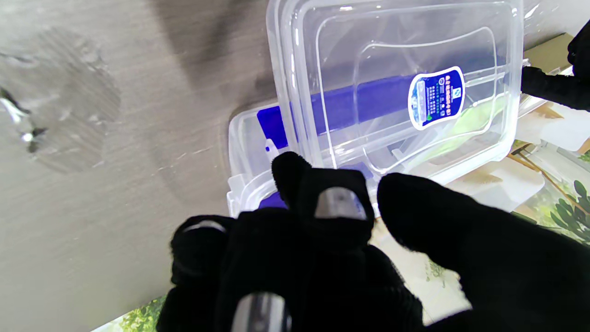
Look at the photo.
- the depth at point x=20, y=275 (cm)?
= 21.3
